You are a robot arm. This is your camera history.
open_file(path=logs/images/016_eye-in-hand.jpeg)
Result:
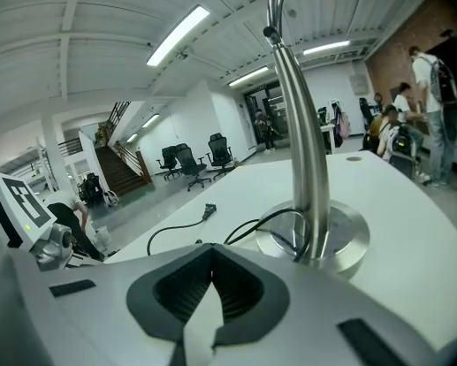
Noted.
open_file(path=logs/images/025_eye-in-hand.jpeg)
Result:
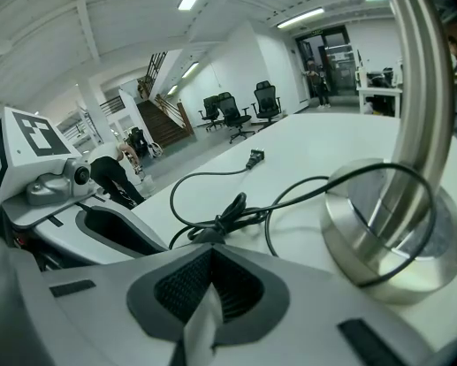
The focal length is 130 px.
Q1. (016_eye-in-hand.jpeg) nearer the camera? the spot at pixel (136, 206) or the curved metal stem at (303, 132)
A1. The curved metal stem at (303, 132)

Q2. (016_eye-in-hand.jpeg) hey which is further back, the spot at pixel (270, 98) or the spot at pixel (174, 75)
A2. The spot at pixel (270, 98)

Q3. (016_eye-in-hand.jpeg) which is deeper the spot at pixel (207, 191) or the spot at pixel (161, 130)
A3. The spot at pixel (161, 130)

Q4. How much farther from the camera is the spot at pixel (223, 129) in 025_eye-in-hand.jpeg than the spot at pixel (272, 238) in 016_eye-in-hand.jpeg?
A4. 4.06 meters

